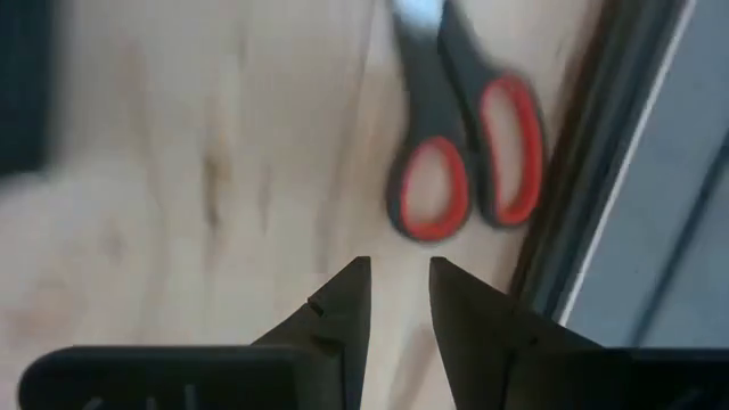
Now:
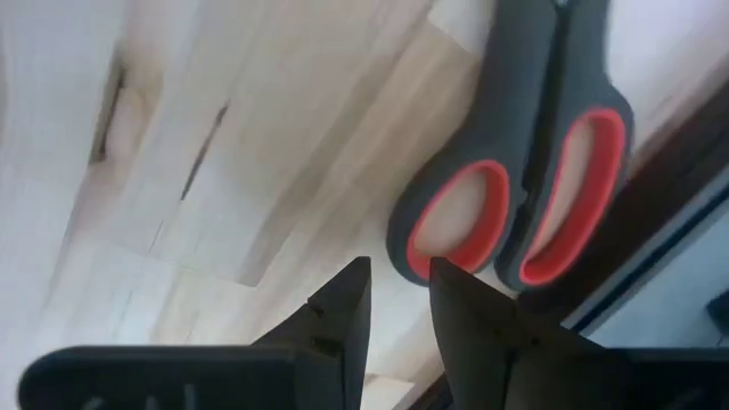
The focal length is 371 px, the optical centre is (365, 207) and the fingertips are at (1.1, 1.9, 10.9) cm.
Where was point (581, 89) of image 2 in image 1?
[474, 72]
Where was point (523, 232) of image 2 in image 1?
[487, 183]
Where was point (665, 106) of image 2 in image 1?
[558, 61]
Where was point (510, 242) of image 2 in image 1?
[481, 190]
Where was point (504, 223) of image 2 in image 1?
[466, 180]
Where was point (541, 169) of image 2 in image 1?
[476, 132]
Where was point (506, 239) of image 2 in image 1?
[476, 190]
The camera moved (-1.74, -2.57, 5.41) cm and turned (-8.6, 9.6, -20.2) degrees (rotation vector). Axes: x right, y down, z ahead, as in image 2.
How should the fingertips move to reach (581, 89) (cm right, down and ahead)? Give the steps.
Match in image 1: (474, 72)
Lens distortion: small
Corrected for the turn = (474, 72) rotated by (8.6, -9.6, 20.2) degrees = (464, 51)
Shift in x = 464 − 581 = -117 px
Pixels from centre = 464 − 365 = 99 px
Depth = (focal length × move right − pixels from centre × move ahead) / shift = (371 × (-1.74) − 99 × 5.41) / (-117) = (-645.54 − 535.59) / (-117) = -1181.13 / (-117) = 10.1 cm
Right of the camera = (x − centre x) × depth / focal length = (581 − 365) × 10.1 / 371 = 5.9 cm
Down from the camera = (y − centre y) × depth / focal length = (89 − 207) × 10.1 / 371 = -3.2 cm
Offset = (right, down, depth) − fingertips = (5.9, -3.2, 10.1) − (1.1, 1.9, 10.9) = (4.8, -5.1, -0.8) cm
Between the fingers? no
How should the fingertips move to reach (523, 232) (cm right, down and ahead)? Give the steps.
Match in image 1: (487, 183)
Lens distortion: small
Corrected for the turn = (487, 183) rotated by (8.6, -9.6, 20.2) degrees = (434, 161)
Shift in x = 434 − 523 = -89 px
Pixels from centre = 434 − 365 = 69 px
Depth = (focal length × move right − pixels from centre × move ahead) / shift = (371 × (-1.74) − 69 × 5.41) / (-89) = (-645.54 − 373.29) / (-89) = -1018.83 / (-89) = 11.4 cm
Right of the camera = (x − centre x) × depth / focal length = (523 − 365) × 11.4 / 371 = 4.9 cm
Down from the camera = (y − centre y) × depth / focal length = (232 − 207) × 11.4 / 371 = 0.8 cm
Offset = (right, down, depth) − fingertips = (4.9, 0.8, 11.4) − (1.1, 1.9, 10.9) = (3.8, -1.1, 0.5) cm
Between the fingers? maybe
